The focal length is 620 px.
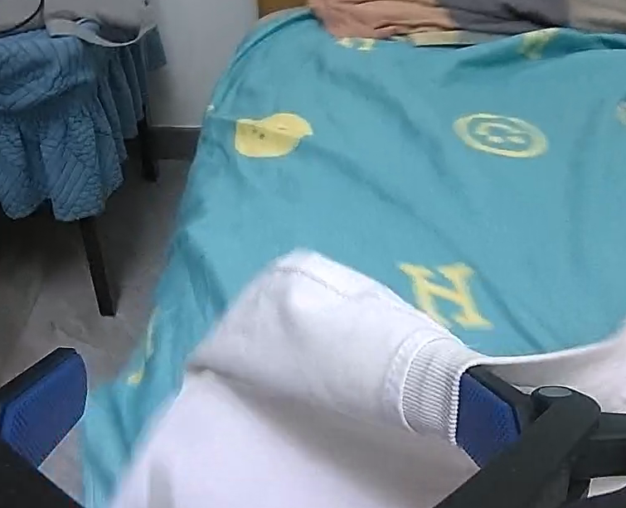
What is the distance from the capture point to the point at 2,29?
0.56 m

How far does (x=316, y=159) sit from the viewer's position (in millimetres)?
406

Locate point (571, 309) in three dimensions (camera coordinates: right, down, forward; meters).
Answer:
(0.134, 0.030, 0.301)

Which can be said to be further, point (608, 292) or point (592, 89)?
point (592, 89)

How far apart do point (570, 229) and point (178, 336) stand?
234 mm

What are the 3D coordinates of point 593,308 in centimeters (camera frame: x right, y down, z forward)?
(14.7, 3.0, 30.2)

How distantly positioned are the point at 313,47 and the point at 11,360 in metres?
0.57

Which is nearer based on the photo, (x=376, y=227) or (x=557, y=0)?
(x=376, y=227)

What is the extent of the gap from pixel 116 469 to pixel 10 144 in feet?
1.75

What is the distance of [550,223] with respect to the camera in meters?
0.36

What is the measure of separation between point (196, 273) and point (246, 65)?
28.8 cm

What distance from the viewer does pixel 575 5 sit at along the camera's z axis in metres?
0.61

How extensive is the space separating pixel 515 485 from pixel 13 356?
827mm

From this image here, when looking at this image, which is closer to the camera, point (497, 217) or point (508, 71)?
point (497, 217)

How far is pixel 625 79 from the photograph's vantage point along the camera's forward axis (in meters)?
0.52

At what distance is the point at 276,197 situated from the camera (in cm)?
37.9

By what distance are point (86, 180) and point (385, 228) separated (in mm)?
472

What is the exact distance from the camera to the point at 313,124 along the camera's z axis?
442 millimetres

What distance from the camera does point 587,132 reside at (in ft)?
1.46

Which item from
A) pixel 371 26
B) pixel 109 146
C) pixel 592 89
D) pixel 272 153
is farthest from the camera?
pixel 109 146

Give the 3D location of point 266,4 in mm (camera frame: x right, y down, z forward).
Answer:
(-62, -349, 822)

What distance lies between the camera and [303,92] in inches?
19.01

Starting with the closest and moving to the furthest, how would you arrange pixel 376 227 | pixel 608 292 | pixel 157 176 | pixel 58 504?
pixel 58 504 < pixel 608 292 < pixel 376 227 < pixel 157 176
